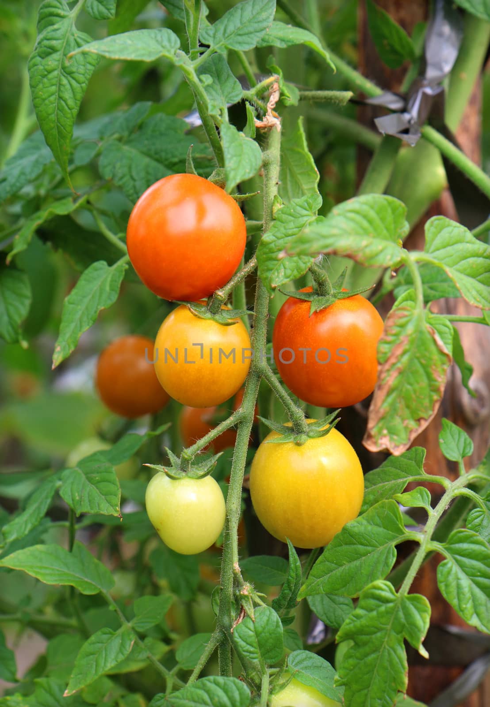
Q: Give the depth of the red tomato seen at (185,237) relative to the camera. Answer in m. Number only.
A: 0.411
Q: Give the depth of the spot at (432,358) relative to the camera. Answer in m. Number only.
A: 0.366
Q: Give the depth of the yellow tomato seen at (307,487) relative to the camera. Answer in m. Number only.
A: 0.419
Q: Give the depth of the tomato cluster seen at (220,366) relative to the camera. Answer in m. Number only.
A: 0.416
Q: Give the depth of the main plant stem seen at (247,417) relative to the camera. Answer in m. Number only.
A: 0.412
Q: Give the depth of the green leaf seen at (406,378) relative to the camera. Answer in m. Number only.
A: 0.365
